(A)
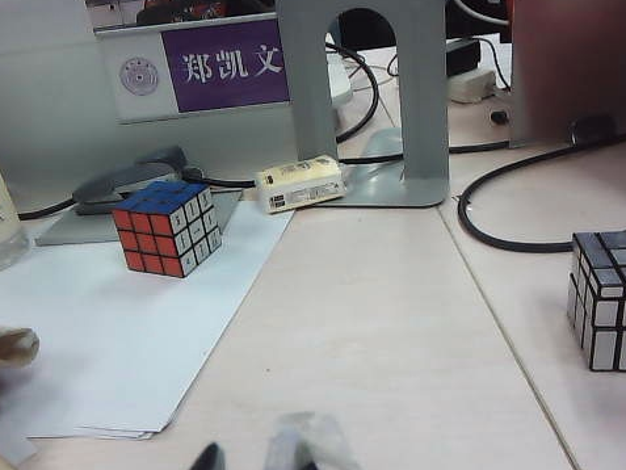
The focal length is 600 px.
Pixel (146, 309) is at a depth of 0.446 metres.
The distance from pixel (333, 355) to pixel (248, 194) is 0.278 metres.
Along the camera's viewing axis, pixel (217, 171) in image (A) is 0.631 metres out.
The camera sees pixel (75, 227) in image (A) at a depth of 0.587 metres.
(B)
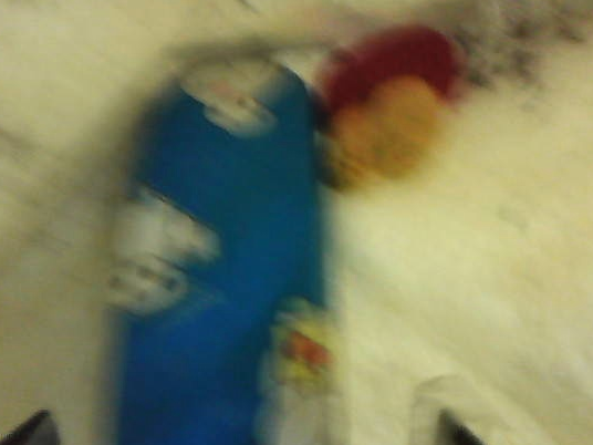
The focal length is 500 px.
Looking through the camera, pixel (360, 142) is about 0.211 metres away.
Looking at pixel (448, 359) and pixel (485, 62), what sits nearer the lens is pixel (448, 359).
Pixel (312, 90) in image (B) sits 0.207 metres from the camera.
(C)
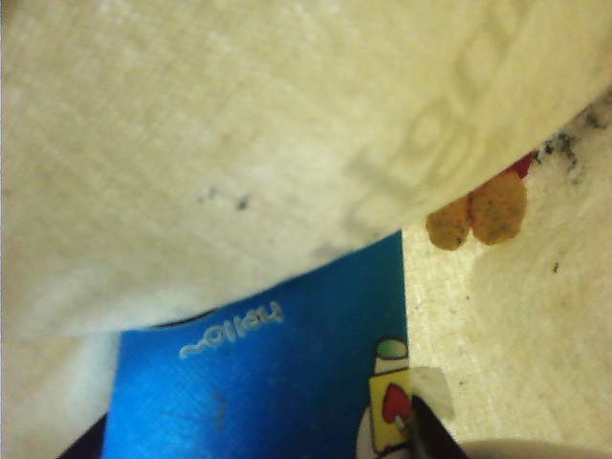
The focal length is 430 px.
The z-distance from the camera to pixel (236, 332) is 0.121 metres.
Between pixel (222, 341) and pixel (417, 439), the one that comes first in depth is pixel (417, 439).
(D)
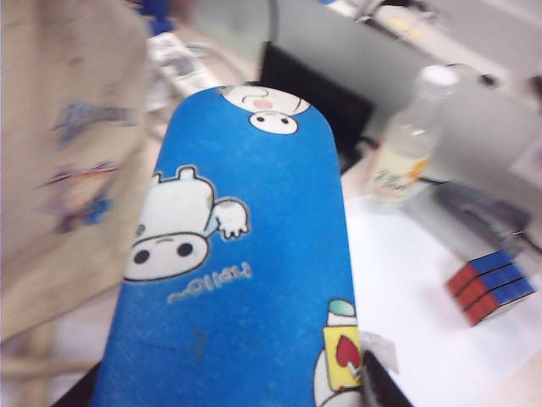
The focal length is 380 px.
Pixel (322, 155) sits 0.106 metres from the camera.
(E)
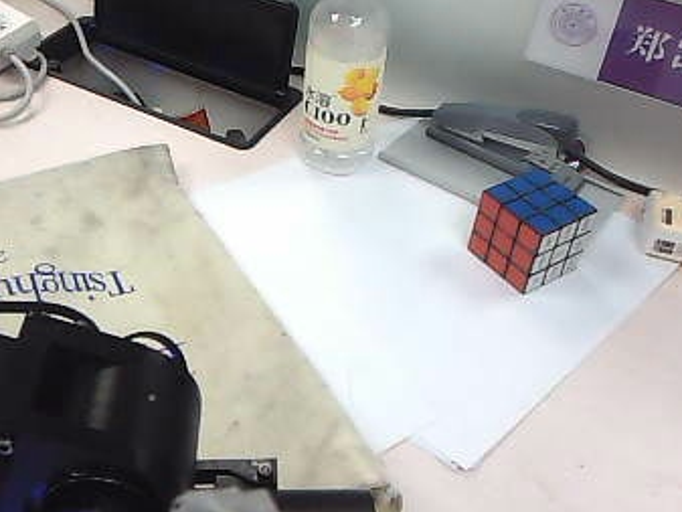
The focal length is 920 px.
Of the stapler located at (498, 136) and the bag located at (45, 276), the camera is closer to the bag.
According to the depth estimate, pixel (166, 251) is 0.656 metres from the camera.
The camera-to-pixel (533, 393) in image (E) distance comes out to 0.624 metres.
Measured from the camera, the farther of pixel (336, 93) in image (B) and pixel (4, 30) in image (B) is pixel (336, 93) in image (B).
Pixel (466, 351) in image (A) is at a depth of 0.359 metres.
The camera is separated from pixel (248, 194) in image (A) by 0.612 metres.
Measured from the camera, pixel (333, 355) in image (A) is 0.372 metres away.
